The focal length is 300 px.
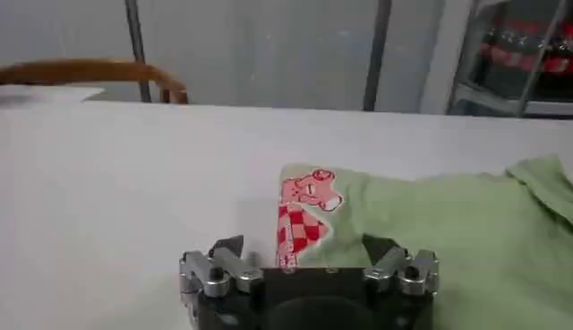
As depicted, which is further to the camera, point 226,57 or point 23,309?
point 226,57

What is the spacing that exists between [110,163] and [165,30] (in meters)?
1.38

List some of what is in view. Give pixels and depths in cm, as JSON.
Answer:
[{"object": "shirt", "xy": [431, 224], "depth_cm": 27.7}]

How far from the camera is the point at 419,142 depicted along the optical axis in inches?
18.49

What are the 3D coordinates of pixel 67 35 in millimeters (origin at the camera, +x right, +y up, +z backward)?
(-1114, 674, -1485)

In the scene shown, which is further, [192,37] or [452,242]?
[192,37]

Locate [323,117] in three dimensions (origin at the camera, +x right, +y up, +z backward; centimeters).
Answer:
(6.9, 9.9, -56.5)

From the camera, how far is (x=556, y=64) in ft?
3.19

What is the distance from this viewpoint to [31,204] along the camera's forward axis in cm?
28.4

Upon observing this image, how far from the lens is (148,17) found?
1.46 m

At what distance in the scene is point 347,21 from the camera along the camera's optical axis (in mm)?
1480

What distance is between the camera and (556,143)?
493mm

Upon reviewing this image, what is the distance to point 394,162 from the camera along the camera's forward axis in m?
0.40

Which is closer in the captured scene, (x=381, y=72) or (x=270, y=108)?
(x=270, y=108)

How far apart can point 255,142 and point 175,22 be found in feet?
4.40

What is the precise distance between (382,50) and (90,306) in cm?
162.9

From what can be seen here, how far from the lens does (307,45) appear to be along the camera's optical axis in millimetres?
1527

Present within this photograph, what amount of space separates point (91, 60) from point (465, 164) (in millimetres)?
1395
